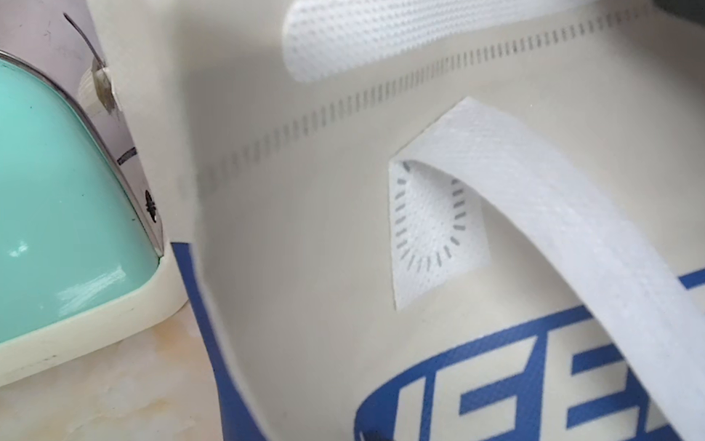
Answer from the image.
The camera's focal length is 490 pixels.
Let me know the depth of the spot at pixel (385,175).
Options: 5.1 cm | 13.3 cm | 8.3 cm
8.3 cm
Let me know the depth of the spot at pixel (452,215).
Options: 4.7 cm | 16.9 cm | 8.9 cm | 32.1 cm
8.9 cm
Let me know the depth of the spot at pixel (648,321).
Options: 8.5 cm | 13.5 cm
8.5 cm
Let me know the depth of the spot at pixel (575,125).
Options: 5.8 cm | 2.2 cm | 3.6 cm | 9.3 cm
9.3 cm
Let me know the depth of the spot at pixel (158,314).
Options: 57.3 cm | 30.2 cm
30.2 cm
